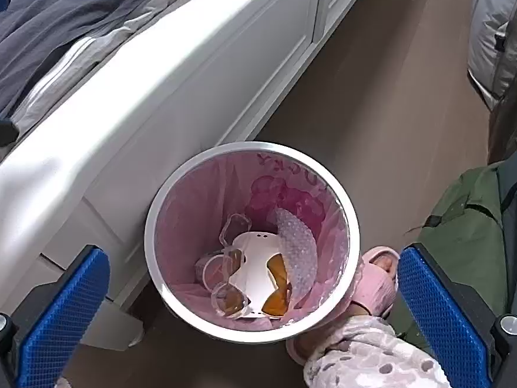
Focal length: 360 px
Prompt: Not the pixel distance, the real one: how far is the trash bin near <252, 179> from the green bag near <460, 233>? Measure in cm. Digits only.
Response: 32.9

Prompt: Quick check: width of the trash bin near <252, 179>? Measure in cm. Digits only.
Response: 25.4

